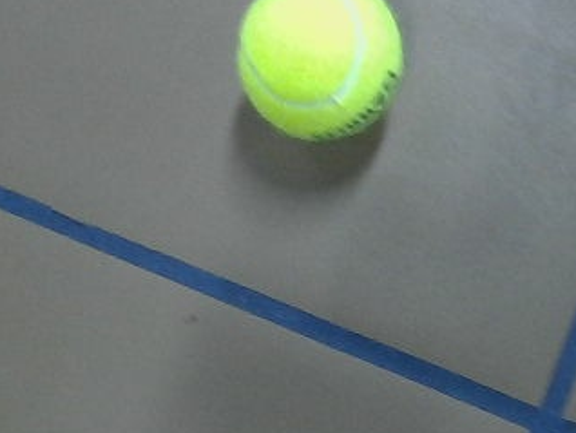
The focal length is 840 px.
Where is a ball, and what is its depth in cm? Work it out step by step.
Location: (321, 57)
Endpoints: (238, 55), (401, 55)
Size in the image = 401 - 238 = 163 px
Real size ≈ 6.4 cm
Depth = focal length × real size / size in the image = 840 × 6.4 / 163 = 33.0 cm
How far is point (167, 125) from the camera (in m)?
0.385
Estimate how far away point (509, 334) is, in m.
0.355
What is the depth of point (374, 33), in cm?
32.2
